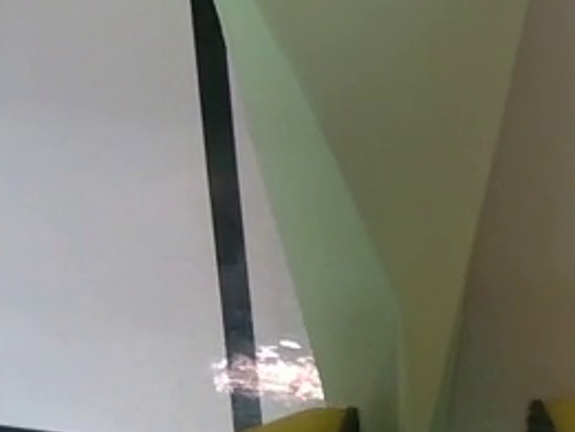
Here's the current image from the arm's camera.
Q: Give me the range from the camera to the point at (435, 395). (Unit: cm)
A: 9.6 cm.
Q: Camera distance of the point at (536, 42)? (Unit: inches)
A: 3.3 in.
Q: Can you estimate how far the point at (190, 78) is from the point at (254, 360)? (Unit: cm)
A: 3.5 cm.
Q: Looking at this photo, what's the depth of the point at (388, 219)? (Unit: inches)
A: 3.6 in.
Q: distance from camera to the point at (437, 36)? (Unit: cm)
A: 8.4 cm.
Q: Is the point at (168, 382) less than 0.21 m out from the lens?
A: Yes.
